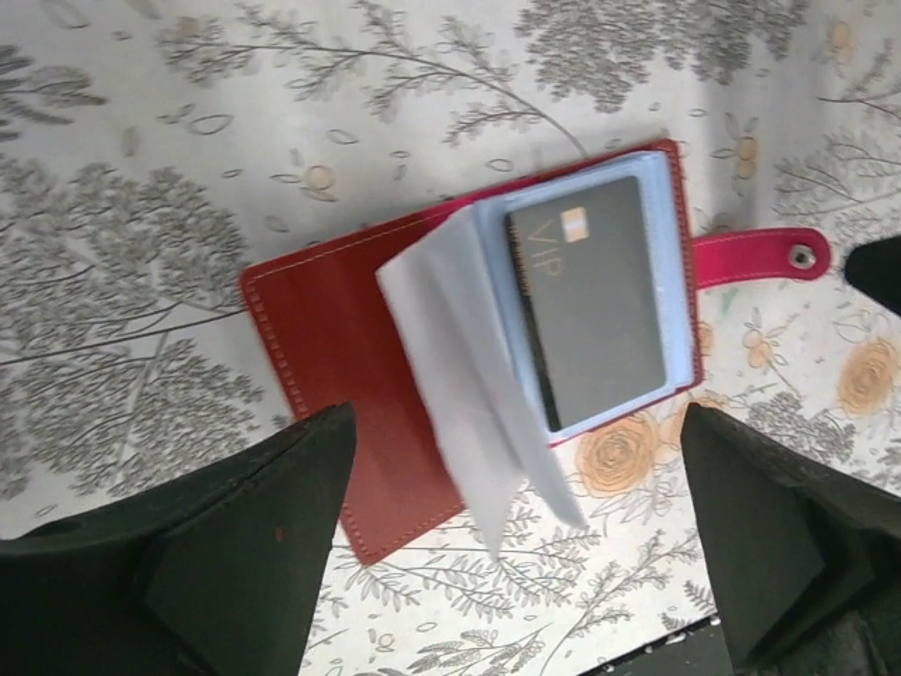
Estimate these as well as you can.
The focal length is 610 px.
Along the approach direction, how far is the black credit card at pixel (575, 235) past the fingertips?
Still 83 millimetres.
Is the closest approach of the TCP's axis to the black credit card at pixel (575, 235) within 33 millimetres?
Yes
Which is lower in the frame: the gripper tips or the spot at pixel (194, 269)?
In the frame, the gripper tips appear lower than the spot at pixel (194, 269).
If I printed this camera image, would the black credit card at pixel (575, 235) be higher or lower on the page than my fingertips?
The black credit card at pixel (575, 235) is higher in the camera image.
